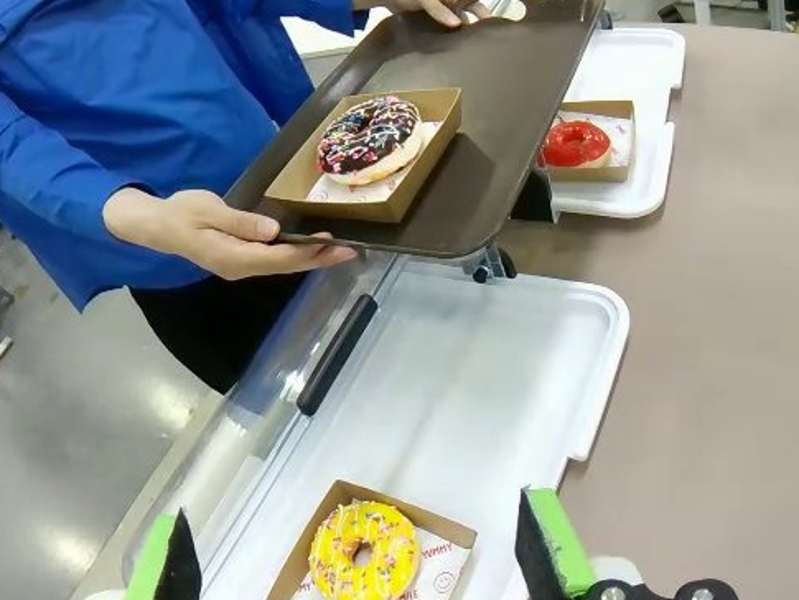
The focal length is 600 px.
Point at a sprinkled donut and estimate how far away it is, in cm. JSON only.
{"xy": [374, 139], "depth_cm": 47.5}
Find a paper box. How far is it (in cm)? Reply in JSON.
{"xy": [620, 109], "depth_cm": 68.8}
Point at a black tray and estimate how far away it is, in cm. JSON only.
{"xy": [509, 68], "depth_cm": 51.8}
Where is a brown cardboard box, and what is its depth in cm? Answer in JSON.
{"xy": [437, 103], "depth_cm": 49.3}
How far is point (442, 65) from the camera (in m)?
0.573
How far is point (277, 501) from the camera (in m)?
0.565
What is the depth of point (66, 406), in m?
2.372
